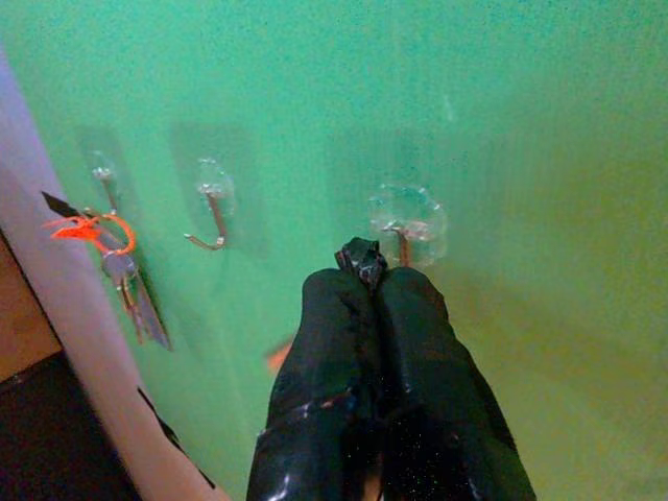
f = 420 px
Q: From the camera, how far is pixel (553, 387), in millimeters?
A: 109 mm
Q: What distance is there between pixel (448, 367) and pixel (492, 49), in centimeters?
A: 6.3 cm
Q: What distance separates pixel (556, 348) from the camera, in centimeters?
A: 10.3 cm
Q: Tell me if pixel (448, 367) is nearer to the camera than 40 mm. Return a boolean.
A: false
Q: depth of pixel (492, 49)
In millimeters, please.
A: 85 mm
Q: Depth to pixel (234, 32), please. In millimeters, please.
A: 131 mm
